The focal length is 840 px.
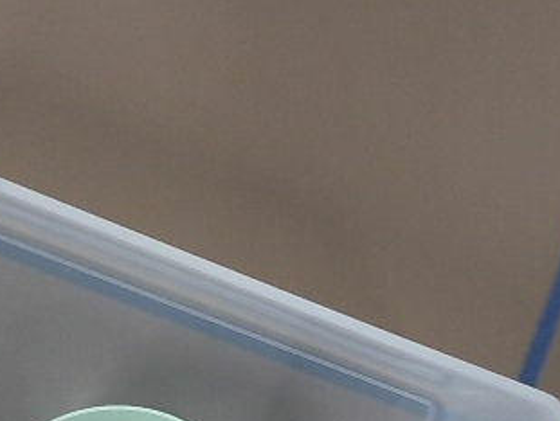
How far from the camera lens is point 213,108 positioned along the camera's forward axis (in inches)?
16.11

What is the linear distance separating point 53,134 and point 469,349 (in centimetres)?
22.7

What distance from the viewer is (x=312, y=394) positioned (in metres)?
0.398

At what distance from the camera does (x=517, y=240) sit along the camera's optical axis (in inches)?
16.73

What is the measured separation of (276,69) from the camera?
0.416 meters

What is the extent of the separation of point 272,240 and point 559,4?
194 millimetres

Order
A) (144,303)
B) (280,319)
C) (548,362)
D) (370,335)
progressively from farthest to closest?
(548,362), (144,303), (280,319), (370,335)

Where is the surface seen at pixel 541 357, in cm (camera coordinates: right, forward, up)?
(13.1, 42.0, -7.4)

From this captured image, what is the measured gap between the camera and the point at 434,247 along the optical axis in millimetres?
418

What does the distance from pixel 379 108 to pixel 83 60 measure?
14.6 centimetres

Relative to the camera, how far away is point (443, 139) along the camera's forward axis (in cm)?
42.5

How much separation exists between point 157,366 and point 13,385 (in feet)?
0.216

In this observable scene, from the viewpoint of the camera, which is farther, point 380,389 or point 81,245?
point 380,389

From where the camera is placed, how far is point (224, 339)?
39.5 cm

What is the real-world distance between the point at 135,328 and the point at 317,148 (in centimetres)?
12.4

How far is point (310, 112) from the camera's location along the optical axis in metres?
0.416

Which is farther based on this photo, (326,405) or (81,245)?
(326,405)

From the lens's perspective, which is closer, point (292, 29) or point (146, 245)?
point (146, 245)

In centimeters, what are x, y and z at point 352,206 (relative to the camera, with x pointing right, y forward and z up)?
(3.5, 41.4, 0.2)

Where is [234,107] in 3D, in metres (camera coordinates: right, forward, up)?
(-0.022, 0.411, 0.050)

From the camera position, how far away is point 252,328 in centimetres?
39.6

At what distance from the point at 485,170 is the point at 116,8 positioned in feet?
0.652

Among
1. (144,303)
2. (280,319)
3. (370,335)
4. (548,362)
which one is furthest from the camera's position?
(548,362)
